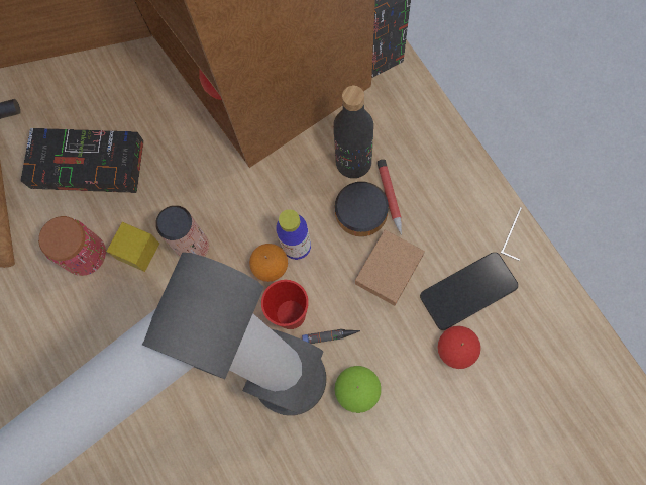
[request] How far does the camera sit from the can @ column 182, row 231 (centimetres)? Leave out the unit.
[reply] 101.8
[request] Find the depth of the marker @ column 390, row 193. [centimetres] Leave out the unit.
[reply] 114.6
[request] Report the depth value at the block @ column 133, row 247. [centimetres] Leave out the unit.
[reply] 110.1
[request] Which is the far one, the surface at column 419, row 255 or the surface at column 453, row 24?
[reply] surface at column 453, row 24
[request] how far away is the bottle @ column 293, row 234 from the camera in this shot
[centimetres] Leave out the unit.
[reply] 103.1
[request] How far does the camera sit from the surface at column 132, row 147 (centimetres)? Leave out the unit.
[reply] 116.4
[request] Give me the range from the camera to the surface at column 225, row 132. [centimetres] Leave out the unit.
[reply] 119.7
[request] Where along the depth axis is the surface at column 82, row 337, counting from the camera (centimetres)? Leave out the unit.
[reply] 111.8
